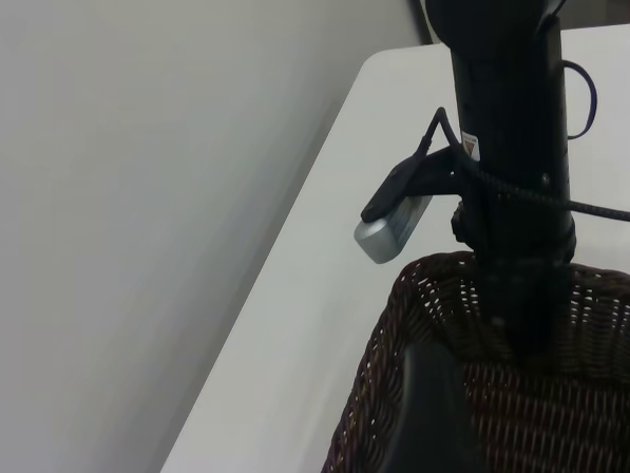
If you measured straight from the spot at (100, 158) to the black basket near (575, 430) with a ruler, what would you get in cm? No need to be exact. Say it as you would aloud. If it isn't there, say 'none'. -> Fifty centimetres
